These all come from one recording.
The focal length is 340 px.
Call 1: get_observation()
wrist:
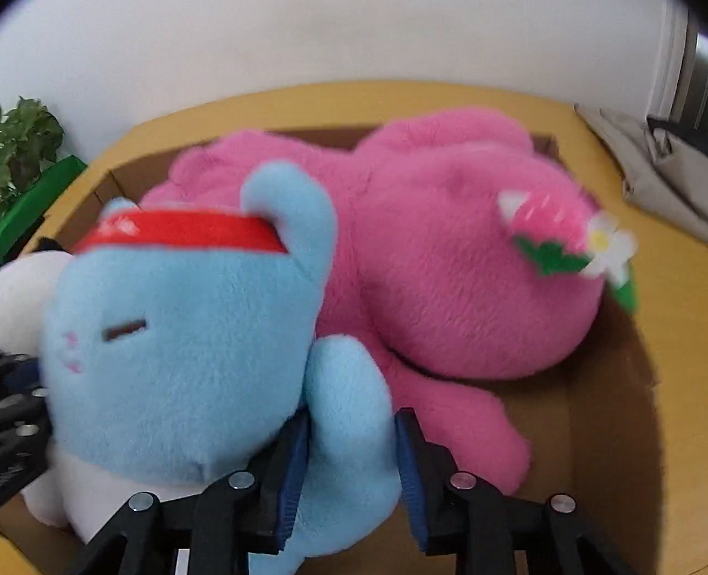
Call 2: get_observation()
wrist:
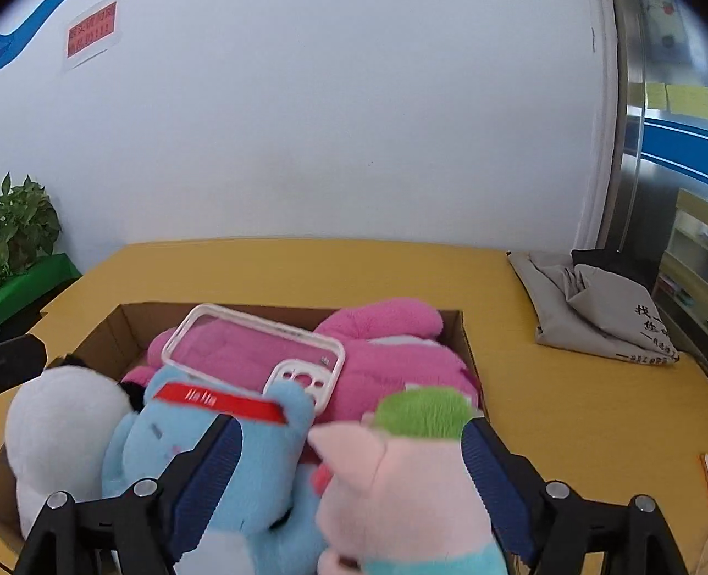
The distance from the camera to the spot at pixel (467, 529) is 5.1 inches.
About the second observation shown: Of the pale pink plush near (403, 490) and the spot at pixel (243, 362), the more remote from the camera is the spot at pixel (243, 362).
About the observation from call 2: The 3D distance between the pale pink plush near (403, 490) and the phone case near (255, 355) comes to 6.7 inches.
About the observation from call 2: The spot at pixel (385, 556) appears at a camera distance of 4.9 inches.
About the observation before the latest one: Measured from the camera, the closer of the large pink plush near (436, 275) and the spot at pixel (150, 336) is the spot at pixel (150, 336).
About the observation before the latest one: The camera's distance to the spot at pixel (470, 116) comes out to 8.1 inches.
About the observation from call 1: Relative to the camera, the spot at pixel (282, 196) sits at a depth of 3.6 inches.
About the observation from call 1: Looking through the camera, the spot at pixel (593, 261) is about 3.6 inches away.
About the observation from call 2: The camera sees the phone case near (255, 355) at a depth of 10.5 inches.
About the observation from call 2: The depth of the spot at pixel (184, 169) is 30.2 inches.
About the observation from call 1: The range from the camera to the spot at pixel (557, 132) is 17.0 inches.
